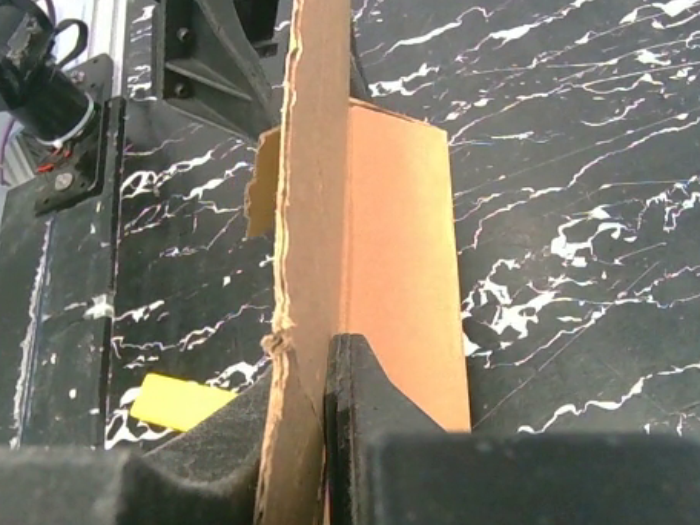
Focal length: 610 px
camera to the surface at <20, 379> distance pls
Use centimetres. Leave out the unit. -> 45.0
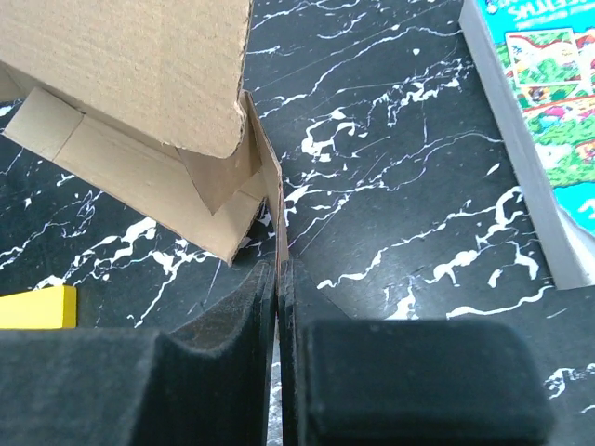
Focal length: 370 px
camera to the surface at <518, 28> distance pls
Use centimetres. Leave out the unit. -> 22.1
